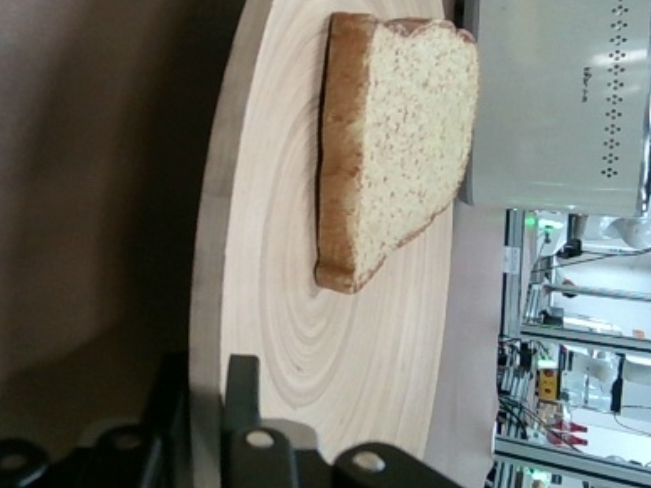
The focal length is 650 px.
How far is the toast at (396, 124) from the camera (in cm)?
29.4
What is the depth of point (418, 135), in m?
0.311
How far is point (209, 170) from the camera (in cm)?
14.4
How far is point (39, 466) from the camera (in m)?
0.111
